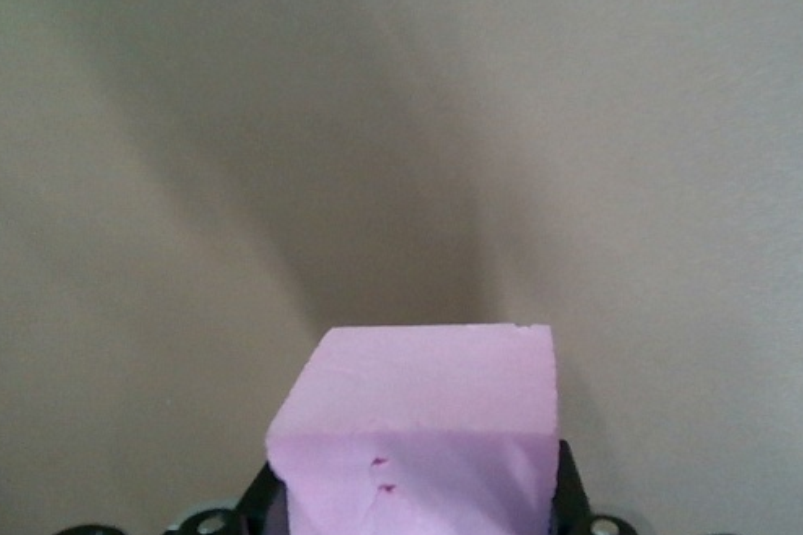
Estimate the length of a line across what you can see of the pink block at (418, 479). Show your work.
Actual size: about 5.7 cm
Endpoints: (282, 479), (555, 479)
Apparent size = 555 - 282 = 273 px
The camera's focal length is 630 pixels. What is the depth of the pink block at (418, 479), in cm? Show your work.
Depth = focal length * actual size / apparent size = 630 * 5.7 / 273 = 13.2 cm
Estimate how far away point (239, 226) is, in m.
0.251
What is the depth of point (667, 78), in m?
0.201
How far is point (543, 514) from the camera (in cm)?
12.7
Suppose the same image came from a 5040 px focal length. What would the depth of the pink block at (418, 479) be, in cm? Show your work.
Depth = focal length * actual size / apparent size = 5040 * 5.7 / 273 = 105.2 cm
